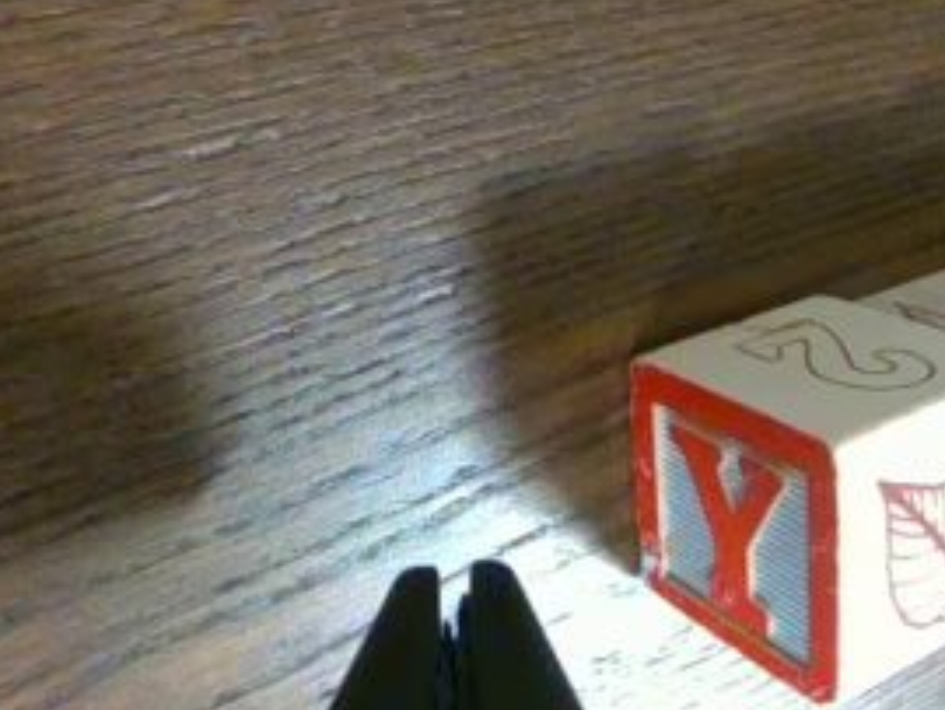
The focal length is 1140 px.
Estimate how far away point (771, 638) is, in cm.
11.5
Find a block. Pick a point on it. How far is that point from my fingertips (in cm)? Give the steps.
Where the fingertips would meet: at (452, 624), depth ≈ 9.5 cm
Block: at (831, 424), depth ≈ 10.8 cm
Ahead = object depth - fingertip depth = 10.8 - 9.5 = 1.3 cm
Right of the fingertips ≈ 3.6 cm
Down from the fingertips ≈ -1.5 cm
Distance = sqrt(ahead^2 + right^2 + down^2) = sqrt(1.3^2 + 3.6^2 + (-1.5)^2) = 4.1 cm
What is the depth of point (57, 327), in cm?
9.6
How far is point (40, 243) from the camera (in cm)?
9.4
